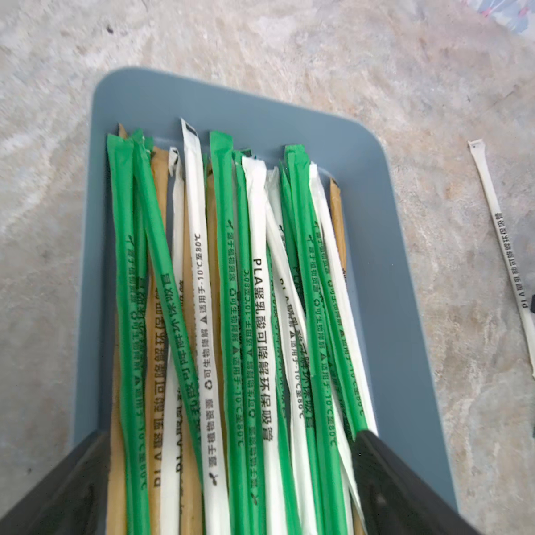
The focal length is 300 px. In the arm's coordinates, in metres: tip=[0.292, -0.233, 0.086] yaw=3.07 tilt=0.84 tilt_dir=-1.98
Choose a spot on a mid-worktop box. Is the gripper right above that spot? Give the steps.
Mid-worktop box: pixel (395, 234)
Spot straight below the gripper: (194, 419)
Error right in the picture ≈ 0.125 m
Error up in the picture ≈ 0.101 m
Picture right, in the arm's axes = (cos(yaw), sin(yaw)) = (cos(3.07), sin(3.07)) = (-0.997, 0.072)
Picture up, in the arm's axes = (-sin(yaw), cos(yaw)) = (-0.072, -0.997)
Move = error right × picture right + error up × picture up = 0.125 × (-0.997, 0.072) + 0.101 × (-0.072, -0.997) = (-0.132, -0.092) m
Goal = tip + move = (0.292, -0.233) + (-0.132, -0.092) = (0.160, -0.325) m
Distance to move = √((-0.132)² + (-0.092)²) = 0.161 m
Lined up (within 0.02 m)? 0.161 ≥ 0.02, so no
